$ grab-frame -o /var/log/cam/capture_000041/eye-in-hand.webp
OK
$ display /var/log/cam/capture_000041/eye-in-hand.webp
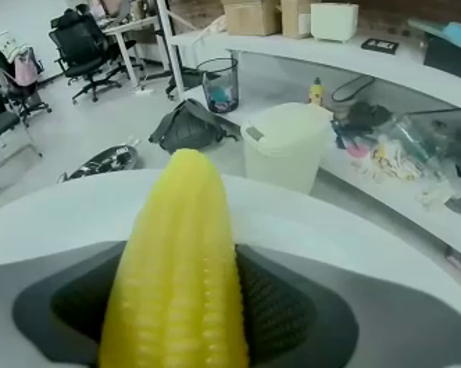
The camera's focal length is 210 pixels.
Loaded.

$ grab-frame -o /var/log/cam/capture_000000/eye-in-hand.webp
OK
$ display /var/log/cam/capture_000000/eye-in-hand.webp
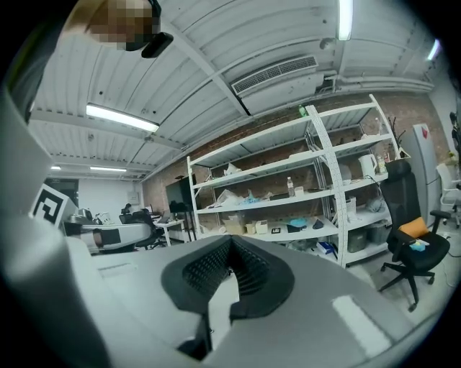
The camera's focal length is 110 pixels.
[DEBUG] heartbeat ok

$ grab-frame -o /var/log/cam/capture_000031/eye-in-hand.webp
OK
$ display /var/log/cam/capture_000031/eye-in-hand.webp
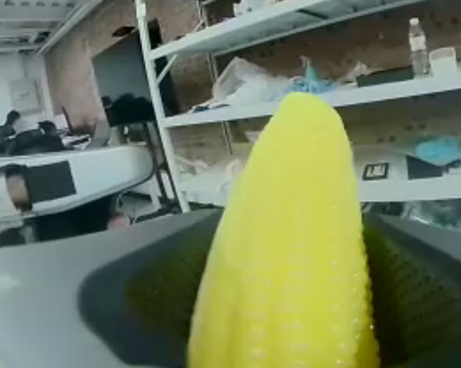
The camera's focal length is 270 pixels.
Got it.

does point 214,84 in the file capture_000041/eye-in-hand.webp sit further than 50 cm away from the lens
yes
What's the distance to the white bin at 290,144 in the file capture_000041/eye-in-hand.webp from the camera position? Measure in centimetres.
Around 60.1 cm.
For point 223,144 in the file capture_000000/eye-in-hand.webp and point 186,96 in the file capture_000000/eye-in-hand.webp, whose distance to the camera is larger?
Point 223,144 in the file capture_000000/eye-in-hand.webp.
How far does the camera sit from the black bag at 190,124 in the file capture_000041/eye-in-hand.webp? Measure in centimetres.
It's 121.1 cm away.
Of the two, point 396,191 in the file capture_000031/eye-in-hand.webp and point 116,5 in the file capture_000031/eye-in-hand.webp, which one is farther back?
Point 116,5 in the file capture_000031/eye-in-hand.webp, by depth.
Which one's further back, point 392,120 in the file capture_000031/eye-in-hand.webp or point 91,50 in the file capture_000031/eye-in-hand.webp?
Point 91,50 in the file capture_000031/eye-in-hand.webp lies farther out.
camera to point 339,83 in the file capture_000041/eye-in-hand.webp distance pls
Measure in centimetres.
109.8 cm, roughly.
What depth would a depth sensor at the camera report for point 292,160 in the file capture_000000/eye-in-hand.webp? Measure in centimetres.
Roughly 104.1 cm from the viewpoint.
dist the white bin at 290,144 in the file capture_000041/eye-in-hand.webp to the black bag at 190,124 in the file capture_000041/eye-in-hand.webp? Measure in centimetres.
The distance is about 77.6 cm.
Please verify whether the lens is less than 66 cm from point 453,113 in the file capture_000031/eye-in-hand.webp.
no
